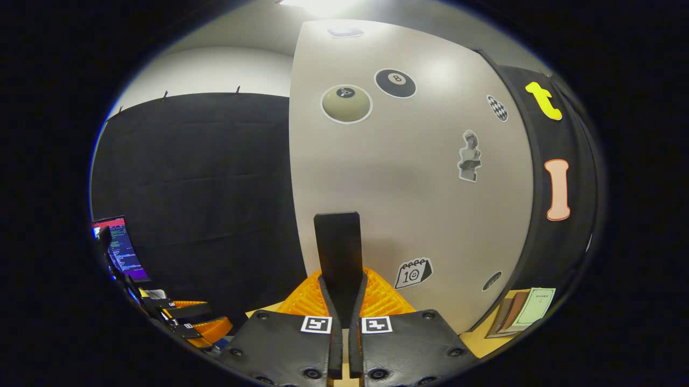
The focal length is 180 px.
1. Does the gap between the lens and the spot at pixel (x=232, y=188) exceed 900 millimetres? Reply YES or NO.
NO
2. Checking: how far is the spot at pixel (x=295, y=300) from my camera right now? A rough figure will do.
86 millimetres
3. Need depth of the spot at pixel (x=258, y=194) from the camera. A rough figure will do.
711 millimetres
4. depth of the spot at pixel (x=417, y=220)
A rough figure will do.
155 millimetres
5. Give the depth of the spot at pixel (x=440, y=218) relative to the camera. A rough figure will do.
158 millimetres
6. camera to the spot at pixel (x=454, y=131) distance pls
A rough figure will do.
155 millimetres
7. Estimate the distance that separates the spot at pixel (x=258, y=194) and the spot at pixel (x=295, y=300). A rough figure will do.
728 millimetres
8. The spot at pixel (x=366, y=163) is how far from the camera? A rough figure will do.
144 millimetres
